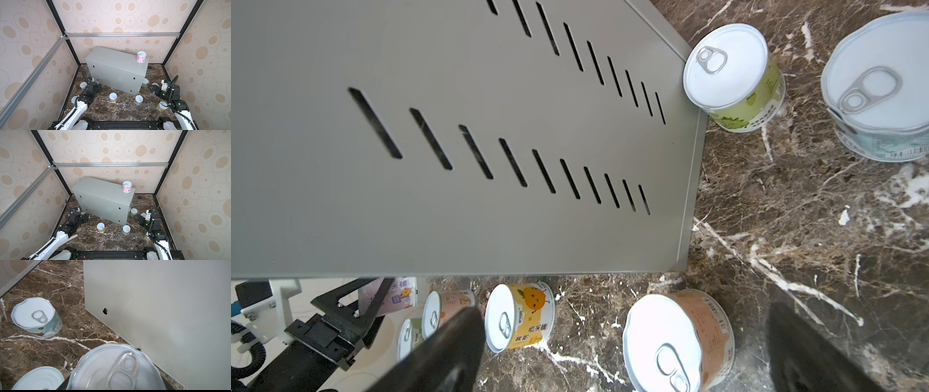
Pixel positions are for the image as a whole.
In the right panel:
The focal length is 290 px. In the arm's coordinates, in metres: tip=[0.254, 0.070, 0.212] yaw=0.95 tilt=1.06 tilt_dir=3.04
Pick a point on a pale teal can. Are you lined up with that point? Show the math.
Pale teal can: at (903, 94)
Going straight down, the gripper lands at: (787, 296)
Error right in the image ≈ 0.099 m
Error up in the image ≈ 0.105 m
Image right, in the arm's axes = (cos(yaw), sin(yaw)) = (cos(0.95), sin(0.95)) = (0.582, 0.813)
Image up, in the arm's axes = (-sin(yaw), cos(yaw)) = (-0.813, 0.582)
Move = error right × image right + error up × image up = 0.099 × (0.582, 0.813) + 0.105 × (-0.813, 0.582) = (-0.028, 0.142) m
New position = tip + move = (0.254, 0.070) + (-0.028, 0.142) = (0.226, 0.212) m
Length of the move = √((-0.028)² + 0.142²) = 0.145 m
Lined up (within 0.02 m)? 0.145 ≥ 0.02, so no
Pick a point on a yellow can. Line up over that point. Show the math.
Yellow can: at (522, 315)
Going straight down, the gripper lands at: (787, 296)
Error right in the image ≈ -0.299 m
Error up in the image ≈ -0.026 m
Image right, in the arm's axes = (cos(yaw), sin(yaw)) = (cos(0.95), sin(0.95)) = (0.582, 0.813)
Image up, in the arm's axes = (-sin(yaw), cos(yaw)) = (-0.813, 0.582)
Move = error right × image right + error up × image up = -0.299 × (0.582, 0.813) + (-0.026) × (-0.813, 0.582) = (-0.153, -0.258) m
New position = tip + move = (0.254, 0.070) + (-0.153, -0.258) = (0.101, -0.188) m
Length of the move = √((-0.153)² + (-0.258)²) = 0.300 m
Already lined up (within 0.02 m)? 0.300 ≥ 0.02, so no
